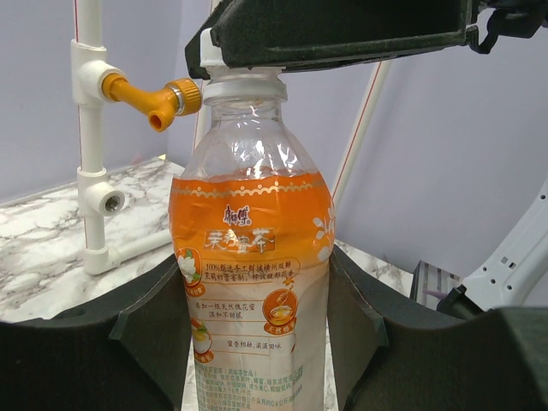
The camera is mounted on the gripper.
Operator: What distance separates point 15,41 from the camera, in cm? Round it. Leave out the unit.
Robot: 54
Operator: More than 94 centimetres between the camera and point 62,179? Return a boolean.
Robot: False
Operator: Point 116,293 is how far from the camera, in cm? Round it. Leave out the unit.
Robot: 9
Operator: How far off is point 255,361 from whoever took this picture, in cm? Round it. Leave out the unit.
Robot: 11
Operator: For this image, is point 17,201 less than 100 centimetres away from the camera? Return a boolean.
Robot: True
